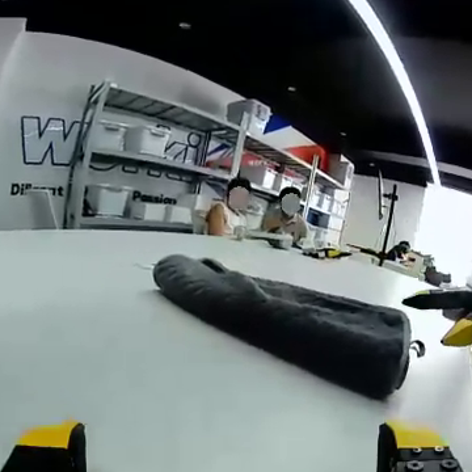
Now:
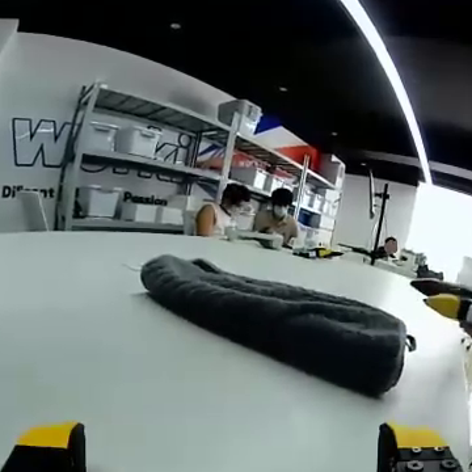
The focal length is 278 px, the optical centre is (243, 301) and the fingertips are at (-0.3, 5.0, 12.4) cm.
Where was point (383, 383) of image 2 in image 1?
[387, 385]
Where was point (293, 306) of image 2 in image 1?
[299, 306]
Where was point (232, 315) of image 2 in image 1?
[240, 315]
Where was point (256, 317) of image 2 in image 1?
[263, 318]
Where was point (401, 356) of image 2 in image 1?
[406, 358]
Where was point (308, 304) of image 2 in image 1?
[315, 305]
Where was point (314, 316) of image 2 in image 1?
[320, 317]
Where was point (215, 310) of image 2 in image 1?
[223, 309]
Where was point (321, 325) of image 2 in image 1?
[327, 326]
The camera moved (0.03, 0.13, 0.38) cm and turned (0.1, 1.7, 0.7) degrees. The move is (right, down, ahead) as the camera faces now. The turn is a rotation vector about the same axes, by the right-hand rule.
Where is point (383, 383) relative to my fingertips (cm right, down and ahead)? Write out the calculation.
Same point in image 1: (387, 385)
Lens distortion: too large to triangulate
Estimated depth ≈ 22.1 cm
Right of the camera ≈ 12.7 cm
Down from the camera ≈ 7.5 cm
Offset = (right, down, depth) − fingertips = (12.7, 7.5, 22.1) − (-0.3, 5.0, 12.4) = (13.0, 2.5, 9.7) cm
Between the fingers? no
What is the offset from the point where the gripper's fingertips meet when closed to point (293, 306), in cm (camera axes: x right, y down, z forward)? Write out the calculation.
Same point in image 1: (299, 306)
Lens distortion: small
Without the rotation = (299, 306) rotated by (-0.1, -1.7, -0.7) degrees = (291, 306)
Parallax in x = 291 − 293 = -2 px, too small to triangulate
Estimated depth ≈ 27.7 cm
Right of the camera = (x − centre x) × depth / focal length = (293 − 243) × 27.7 / 278 = 5.0 cm
Down from the camera = (y − centre y) × depth / focal length = (306 − 301) × 27.7 / 278 = 0.5 cm
Offset = (right, down, depth) − fingertips = (5.0, 0.5, 27.7) − (-0.3, 5.0, 12.4) = (5.3, -4.5, 15.3) cm
Between the fingers? no
